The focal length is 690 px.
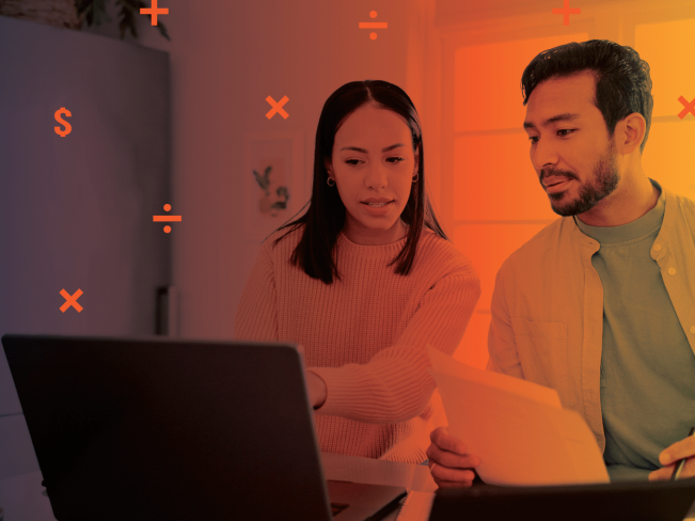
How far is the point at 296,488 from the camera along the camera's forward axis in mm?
671

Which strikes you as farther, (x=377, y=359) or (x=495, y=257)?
(x=495, y=257)

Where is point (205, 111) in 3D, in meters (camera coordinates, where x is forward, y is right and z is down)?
(2.93, -0.59, -0.62)

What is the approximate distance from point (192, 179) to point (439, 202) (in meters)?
1.09

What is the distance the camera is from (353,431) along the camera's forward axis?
1420 millimetres

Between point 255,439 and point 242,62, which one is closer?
point 255,439

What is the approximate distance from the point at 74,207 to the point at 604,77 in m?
2.02

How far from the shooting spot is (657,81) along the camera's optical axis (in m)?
2.25

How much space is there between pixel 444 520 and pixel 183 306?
261 cm

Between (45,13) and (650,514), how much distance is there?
2673mm

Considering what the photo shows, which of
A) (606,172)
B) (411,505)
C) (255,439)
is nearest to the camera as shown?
(255,439)

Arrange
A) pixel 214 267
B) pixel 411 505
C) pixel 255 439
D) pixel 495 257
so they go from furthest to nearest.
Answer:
1. pixel 214 267
2. pixel 495 257
3. pixel 411 505
4. pixel 255 439

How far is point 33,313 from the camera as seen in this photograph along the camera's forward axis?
250 centimetres

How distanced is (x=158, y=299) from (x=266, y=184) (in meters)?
0.69

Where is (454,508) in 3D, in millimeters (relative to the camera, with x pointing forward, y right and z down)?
(514, 80, 185)

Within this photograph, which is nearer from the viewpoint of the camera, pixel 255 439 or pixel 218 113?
pixel 255 439

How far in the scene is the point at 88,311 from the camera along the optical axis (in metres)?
2.68

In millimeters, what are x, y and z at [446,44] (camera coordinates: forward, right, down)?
(2538, 366, -795)

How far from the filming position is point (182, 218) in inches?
119

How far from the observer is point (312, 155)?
2621 millimetres

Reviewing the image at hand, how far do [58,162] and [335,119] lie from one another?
150 centimetres

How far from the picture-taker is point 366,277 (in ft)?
4.85

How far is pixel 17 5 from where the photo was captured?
2.51 metres
